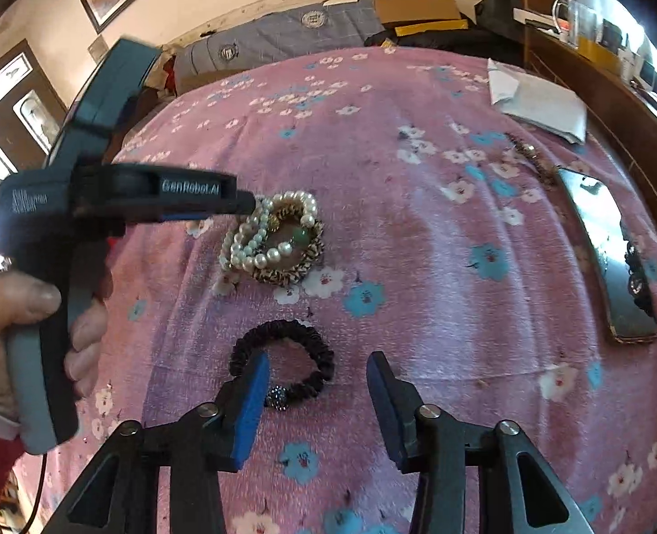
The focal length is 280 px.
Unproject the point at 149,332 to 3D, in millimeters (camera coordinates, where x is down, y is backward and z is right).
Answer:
(48, -173, -135)

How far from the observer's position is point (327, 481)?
0.10 m

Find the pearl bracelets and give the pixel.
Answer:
[271,241]

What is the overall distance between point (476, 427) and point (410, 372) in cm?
6.1

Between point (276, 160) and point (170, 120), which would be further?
point (170, 120)

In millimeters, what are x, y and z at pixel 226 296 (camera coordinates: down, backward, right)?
(19, -177, -69)

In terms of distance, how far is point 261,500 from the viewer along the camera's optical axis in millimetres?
103

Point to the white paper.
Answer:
[538, 100]

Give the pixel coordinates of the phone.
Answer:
(605,255)

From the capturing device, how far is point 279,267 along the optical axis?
171 millimetres

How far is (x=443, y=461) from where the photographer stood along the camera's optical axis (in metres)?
0.05

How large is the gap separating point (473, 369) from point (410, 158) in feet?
0.56

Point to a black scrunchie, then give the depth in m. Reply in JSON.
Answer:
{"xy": [283, 362], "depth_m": 0.145}

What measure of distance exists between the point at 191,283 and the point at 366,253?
0.13 meters

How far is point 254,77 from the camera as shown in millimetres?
456

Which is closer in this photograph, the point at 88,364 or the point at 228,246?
the point at 88,364

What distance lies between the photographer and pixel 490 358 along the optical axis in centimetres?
12.2

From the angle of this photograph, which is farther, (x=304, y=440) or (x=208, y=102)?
(x=208, y=102)

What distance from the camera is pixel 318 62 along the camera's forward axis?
0.42m

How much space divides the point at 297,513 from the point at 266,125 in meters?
0.37

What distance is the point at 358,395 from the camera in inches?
5.02
